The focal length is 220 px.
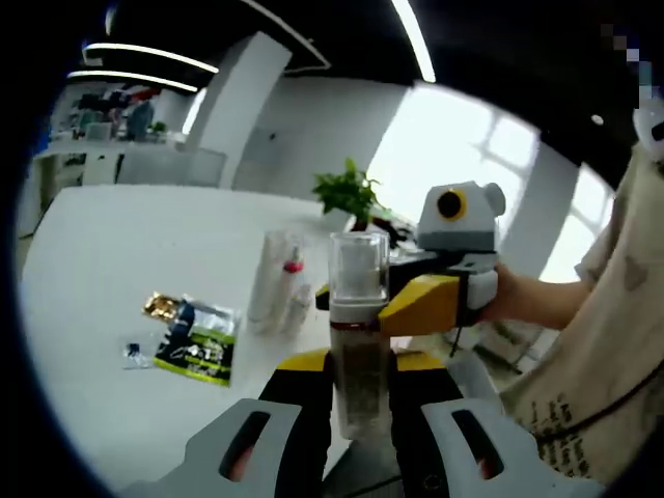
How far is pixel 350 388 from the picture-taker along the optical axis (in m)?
0.09

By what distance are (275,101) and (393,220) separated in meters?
2.89

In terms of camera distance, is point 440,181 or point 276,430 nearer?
point 276,430

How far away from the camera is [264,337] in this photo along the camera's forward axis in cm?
33.3

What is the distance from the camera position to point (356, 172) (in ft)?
3.67

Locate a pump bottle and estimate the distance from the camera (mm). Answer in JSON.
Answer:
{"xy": [358, 332], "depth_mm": 93}

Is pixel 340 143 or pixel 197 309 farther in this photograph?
pixel 340 143

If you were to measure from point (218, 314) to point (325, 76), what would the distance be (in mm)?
3489

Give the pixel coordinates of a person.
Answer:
(612, 311)

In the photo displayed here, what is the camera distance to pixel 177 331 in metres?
0.24

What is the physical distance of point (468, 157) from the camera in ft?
6.79

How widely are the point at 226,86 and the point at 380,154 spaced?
204.2 cm

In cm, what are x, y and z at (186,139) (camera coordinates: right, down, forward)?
(-213.5, -147.3, 189.7)

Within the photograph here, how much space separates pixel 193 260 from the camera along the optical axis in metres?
0.41

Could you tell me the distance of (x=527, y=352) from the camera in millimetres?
1845

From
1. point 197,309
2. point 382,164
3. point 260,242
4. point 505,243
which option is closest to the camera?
point 197,309

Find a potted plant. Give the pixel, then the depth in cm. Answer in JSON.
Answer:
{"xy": [348, 192], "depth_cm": 107.9}

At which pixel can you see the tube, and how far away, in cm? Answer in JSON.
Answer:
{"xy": [272, 293], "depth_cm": 31.1}

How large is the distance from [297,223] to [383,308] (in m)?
0.98

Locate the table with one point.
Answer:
(93, 249)

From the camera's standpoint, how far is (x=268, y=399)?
0.06m

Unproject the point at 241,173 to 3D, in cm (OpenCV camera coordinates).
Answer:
(-181.5, -131.2, 304.4)
